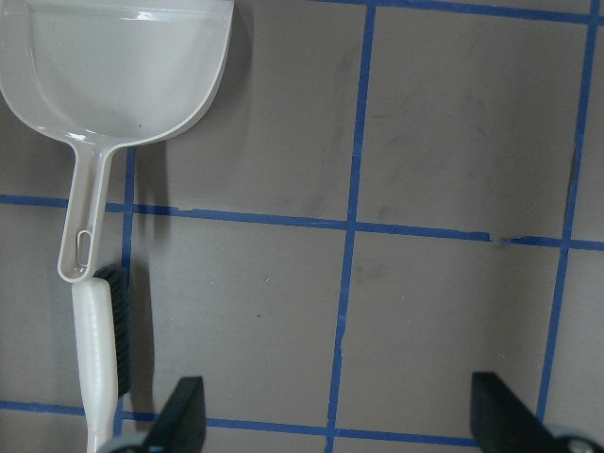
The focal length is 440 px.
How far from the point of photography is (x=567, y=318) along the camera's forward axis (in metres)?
0.494

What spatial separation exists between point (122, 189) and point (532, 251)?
18.18 inches

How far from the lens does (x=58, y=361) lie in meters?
0.497

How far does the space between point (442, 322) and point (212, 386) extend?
10.72 inches

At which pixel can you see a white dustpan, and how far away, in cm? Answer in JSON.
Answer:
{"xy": [123, 75], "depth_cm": 46.7}

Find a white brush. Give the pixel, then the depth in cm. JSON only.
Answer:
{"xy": [99, 349], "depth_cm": 43.6}

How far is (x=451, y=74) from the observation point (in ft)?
1.540

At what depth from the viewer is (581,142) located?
476mm

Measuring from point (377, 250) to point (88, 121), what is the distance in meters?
0.347

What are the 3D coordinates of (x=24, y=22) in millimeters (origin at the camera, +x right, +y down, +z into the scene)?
(-293, -208, 447)

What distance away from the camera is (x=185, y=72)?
0.468m

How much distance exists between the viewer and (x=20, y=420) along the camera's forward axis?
1.649 ft

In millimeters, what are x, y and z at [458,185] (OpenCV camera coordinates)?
(166, -42, 481)

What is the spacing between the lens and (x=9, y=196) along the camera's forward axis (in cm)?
48.0

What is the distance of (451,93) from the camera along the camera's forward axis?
47.1cm

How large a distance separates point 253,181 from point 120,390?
0.268 meters
